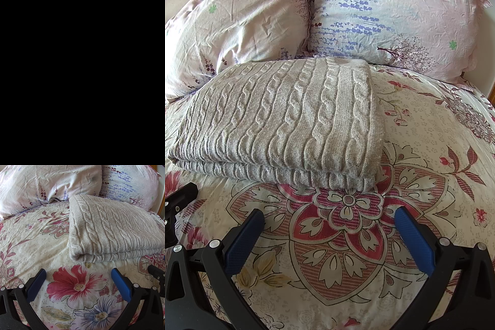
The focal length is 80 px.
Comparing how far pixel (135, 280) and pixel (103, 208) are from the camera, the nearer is pixel (135, 280).
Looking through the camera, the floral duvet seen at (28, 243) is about 136 mm away.
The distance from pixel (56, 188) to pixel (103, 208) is 208 mm.
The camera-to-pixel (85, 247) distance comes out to 98 mm.
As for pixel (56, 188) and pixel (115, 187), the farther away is pixel (115, 187).
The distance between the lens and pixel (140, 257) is 130 mm.
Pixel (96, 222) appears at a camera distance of 117 mm.
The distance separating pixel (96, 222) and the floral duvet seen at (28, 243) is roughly 139 mm.
